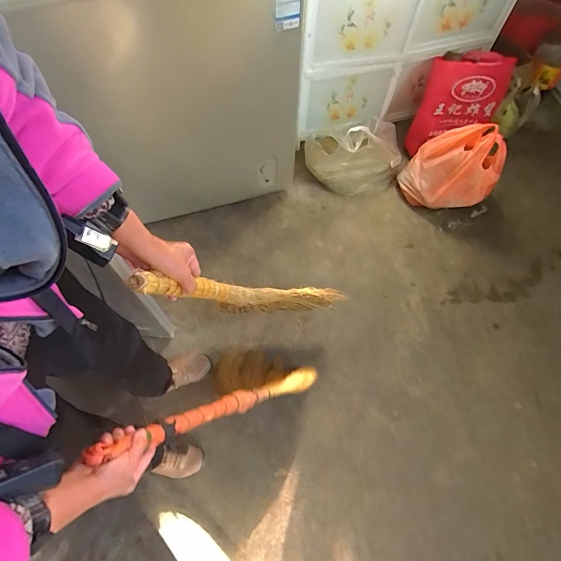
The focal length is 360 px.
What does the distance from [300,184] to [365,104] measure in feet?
1.200

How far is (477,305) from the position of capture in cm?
128.5

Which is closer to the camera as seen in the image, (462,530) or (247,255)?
(462,530)

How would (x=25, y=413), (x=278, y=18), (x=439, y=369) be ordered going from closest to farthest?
(x=25, y=413), (x=278, y=18), (x=439, y=369)

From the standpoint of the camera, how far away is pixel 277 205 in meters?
1.429

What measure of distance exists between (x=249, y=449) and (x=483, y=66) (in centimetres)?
150.5

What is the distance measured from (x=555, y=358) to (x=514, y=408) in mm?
231

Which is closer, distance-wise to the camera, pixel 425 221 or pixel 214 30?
pixel 214 30

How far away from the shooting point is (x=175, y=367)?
1142 mm

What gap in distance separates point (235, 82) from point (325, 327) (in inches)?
32.53

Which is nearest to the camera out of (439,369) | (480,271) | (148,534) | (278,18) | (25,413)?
(25,413)

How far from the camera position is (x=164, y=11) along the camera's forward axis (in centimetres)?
104.8

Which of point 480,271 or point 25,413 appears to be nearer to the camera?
point 25,413

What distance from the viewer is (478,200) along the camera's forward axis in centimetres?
135.4

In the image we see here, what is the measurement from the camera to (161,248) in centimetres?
50.3

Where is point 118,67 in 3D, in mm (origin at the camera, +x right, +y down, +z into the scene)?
(-518, -678, 1157)

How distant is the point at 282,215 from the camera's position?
1.422m

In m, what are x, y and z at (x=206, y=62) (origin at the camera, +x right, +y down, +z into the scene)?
(-0.220, -0.646, 1.085)

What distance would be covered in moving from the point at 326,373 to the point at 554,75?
4.932 ft

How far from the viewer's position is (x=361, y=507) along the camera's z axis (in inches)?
40.81

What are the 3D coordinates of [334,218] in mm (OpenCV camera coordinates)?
(208, -240, 1417)

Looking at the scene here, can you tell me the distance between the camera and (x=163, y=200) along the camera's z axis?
1.324 metres

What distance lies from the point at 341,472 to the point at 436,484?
0.908 ft
